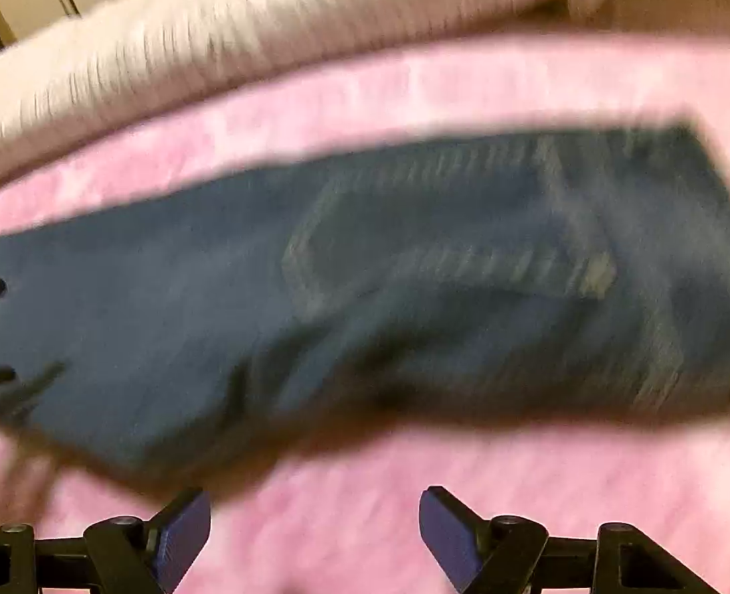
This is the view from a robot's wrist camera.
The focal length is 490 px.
| pixel (369, 431) camera range | 22.4 centimetres. |
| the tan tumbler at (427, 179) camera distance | Tan tumbler not visible. |
| the jeans at (378, 286) range from camera | 22.2 centimetres. |
| depth order pixel (469, 355) vs pixel (238, 217) - farther | Pixel (238, 217). |
| pixel of the white ribbed coverlet | (243, 47) |
